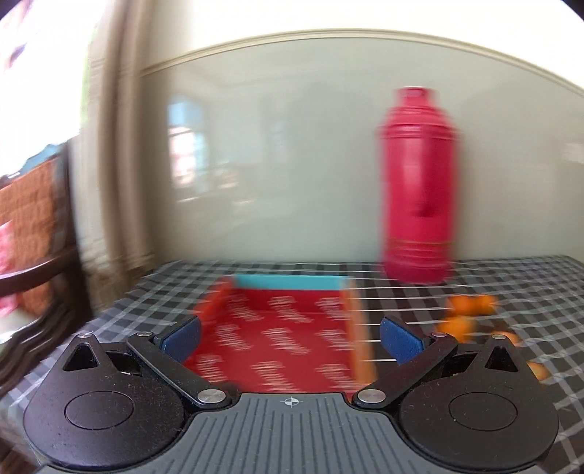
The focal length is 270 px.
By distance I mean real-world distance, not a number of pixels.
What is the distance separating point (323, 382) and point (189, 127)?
0.62 metres

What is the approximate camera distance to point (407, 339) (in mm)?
104

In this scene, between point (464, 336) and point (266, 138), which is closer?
point (464, 336)

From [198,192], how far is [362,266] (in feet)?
1.36

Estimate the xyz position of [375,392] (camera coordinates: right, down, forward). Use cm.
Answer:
(2.2, 3.7, 6.2)

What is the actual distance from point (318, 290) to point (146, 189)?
54.4cm

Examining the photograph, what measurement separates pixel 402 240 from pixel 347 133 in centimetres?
26.0

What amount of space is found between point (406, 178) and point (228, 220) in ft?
1.32

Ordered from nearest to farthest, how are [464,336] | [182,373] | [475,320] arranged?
[182,373] → [464,336] → [475,320]

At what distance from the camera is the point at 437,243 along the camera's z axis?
0.43m

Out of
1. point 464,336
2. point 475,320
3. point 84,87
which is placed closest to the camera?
point 464,336

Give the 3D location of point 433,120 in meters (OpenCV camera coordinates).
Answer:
(0.235, -0.219, 0.372)

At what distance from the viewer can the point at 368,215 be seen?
0.58m

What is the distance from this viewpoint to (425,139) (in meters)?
0.37

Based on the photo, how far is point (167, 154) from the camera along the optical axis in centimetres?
60.6

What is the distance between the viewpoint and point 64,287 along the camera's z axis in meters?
0.53

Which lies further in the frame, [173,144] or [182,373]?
[173,144]

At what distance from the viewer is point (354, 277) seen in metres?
0.50

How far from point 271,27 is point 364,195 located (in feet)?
1.55

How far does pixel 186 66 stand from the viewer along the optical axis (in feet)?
1.77

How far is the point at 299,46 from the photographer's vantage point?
49.6 centimetres

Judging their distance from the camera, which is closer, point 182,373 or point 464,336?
point 182,373

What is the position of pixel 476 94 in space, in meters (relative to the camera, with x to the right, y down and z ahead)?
(0.439, -0.376, 0.456)
